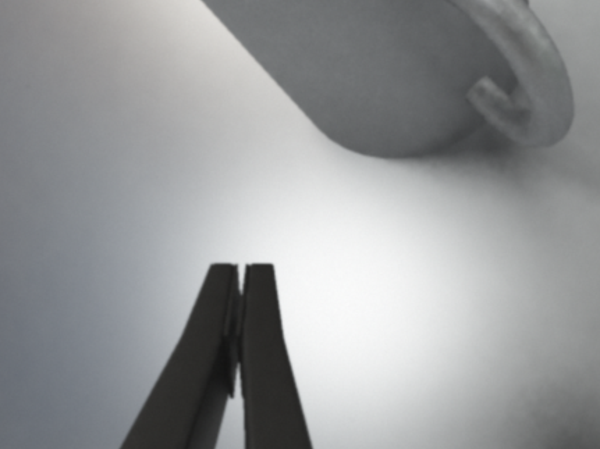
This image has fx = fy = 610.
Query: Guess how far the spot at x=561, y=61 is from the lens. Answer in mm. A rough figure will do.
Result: Somewhere near 133 mm.
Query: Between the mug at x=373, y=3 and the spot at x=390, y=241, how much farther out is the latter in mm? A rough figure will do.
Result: That's about 82 mm.
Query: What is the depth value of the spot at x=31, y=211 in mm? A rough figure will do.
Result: About 290 mm from the camera.
